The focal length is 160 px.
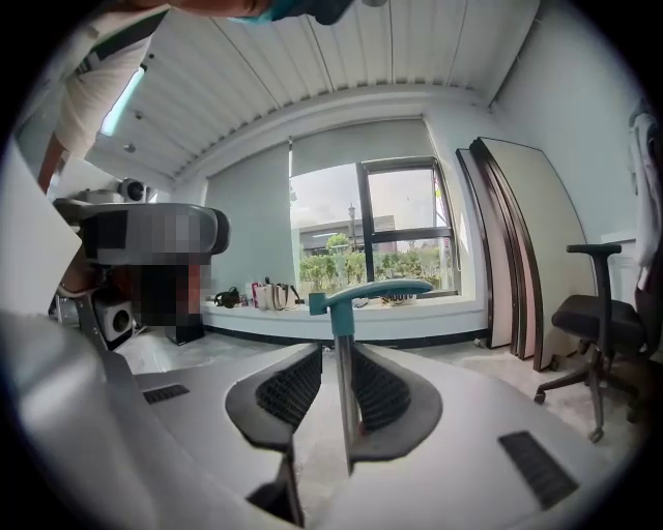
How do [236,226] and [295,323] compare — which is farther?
[236,226]

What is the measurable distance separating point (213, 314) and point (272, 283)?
108.2 centimetres

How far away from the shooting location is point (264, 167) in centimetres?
196.8

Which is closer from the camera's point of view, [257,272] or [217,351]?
[217,351]

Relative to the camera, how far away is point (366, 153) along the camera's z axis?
1658mm

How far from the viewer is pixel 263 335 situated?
1.642 metres

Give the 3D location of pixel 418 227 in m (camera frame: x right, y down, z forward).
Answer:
(0.936, -0.402, 1.605)

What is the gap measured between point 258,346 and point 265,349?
137 mm

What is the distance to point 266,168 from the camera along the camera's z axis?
195.7cm

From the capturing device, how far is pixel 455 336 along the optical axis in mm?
1163

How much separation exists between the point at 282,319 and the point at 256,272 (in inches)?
29.75

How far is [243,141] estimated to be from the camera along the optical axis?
181.3 cm

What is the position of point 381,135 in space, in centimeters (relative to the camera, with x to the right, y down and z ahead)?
(60.7, -163.0, 162.2)

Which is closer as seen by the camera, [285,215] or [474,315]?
[474,315]

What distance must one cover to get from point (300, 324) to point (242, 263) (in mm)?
1201

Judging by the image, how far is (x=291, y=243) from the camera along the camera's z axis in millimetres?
1830

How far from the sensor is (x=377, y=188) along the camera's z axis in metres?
1.702
